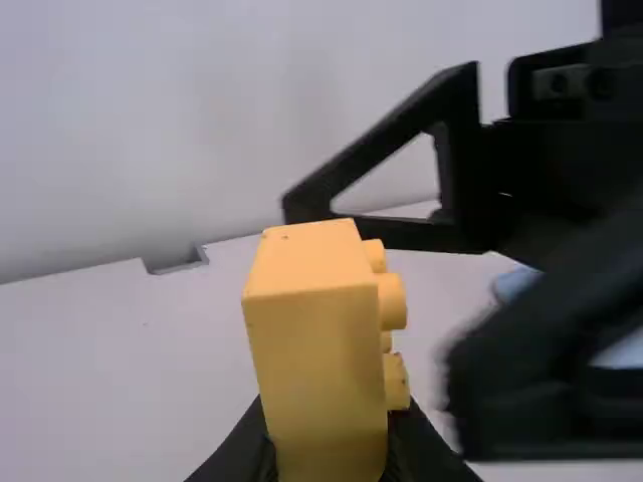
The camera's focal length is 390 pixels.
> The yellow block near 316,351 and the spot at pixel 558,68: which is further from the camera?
Looks like the spot at pixel 558,68.
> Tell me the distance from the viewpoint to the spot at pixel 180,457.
It's roughly 291 mm from the lens.
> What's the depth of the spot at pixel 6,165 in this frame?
The depth is 320 mm.
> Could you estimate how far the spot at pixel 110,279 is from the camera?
Approximately 394 mm.
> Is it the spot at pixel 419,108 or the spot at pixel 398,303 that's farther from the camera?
The spot at pixel 419,108 is the farther one.
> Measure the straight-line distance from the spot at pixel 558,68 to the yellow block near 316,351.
That's roughly 119 mm.
